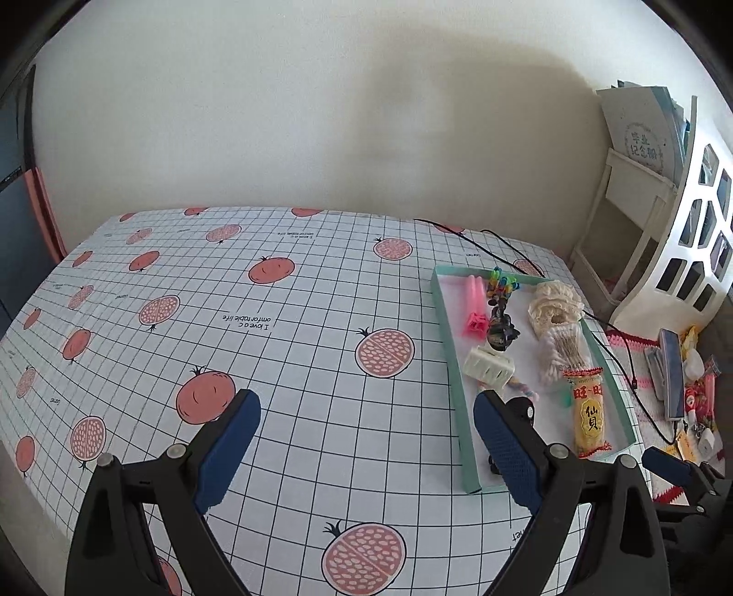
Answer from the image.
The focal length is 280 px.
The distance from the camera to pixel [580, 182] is 45.9 centimetres.
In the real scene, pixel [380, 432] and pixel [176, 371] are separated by 23.8 centimetres, point to point.
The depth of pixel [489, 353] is 27.0 centimetres.
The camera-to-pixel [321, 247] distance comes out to 45.7 centimetres.
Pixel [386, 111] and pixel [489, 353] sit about 49.4 centimetres from each other.
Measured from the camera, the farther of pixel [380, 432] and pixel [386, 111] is pixel [386, 111].
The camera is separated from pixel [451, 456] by 23.0 centimetres.
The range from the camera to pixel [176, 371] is 26.8 centimetres.
